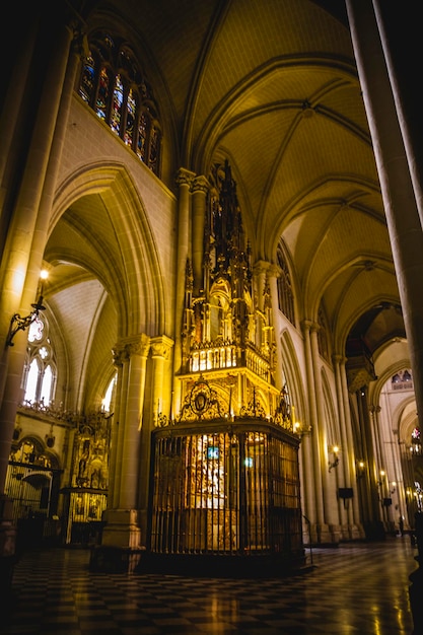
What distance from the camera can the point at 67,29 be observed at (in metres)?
11.3

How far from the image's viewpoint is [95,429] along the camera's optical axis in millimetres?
25359

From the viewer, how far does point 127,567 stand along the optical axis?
11406 millimetres

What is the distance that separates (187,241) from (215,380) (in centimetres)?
478

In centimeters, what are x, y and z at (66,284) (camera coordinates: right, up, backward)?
(-714, 162, -2512)

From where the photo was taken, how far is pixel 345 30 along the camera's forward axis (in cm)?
1569

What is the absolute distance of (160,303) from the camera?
1516 cm

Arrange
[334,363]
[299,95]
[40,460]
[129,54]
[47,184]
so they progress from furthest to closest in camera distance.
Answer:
[334,363] > [40,460] > [299,95] > [129,54] > [47,184]

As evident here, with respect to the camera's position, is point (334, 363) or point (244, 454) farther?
point (334, 363)

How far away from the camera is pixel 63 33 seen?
11.2 metres

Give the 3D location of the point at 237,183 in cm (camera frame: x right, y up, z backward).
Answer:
(113, 575, -2184)

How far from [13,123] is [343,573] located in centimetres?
1129

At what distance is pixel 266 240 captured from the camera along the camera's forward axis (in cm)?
2228

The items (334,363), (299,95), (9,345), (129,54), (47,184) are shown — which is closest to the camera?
(9,345)

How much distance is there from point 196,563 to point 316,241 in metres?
19.3

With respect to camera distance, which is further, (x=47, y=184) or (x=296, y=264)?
(x=296, y=264)

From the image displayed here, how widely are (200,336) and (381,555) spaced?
31.4ft

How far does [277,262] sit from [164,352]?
1221 cm

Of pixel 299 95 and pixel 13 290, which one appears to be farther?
pixel 299 95

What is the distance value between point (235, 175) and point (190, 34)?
6079mm

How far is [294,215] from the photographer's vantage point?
76.5 ft

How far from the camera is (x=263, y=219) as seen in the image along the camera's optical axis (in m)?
22.2

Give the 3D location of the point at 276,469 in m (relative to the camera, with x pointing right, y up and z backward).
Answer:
(1.52, -3.56, -11.97)
